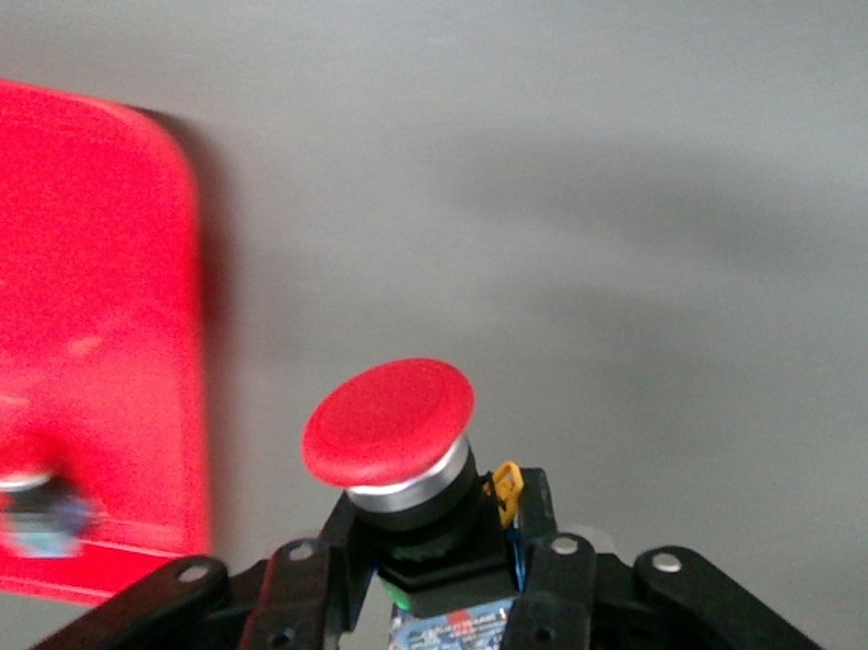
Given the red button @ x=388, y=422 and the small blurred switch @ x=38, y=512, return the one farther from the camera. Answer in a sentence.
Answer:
Between the red button @ x=388, y=422 and the small blurred switch @ x=38, y=512, the greater distance from the camera belongs to the small blurred switch.
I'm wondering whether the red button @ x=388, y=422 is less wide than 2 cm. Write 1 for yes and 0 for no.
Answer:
0
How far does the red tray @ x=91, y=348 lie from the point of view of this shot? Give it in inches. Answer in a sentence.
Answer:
Seen from the camera, the red tray @ x=91, y=348 lies at a depth of 13.0 in.
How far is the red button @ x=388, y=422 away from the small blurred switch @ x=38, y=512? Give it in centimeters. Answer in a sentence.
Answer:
The small blurred switch @ x=38, y=512 lies at a distance from the red button @ x=388, y=422 of about 36.2 cm.
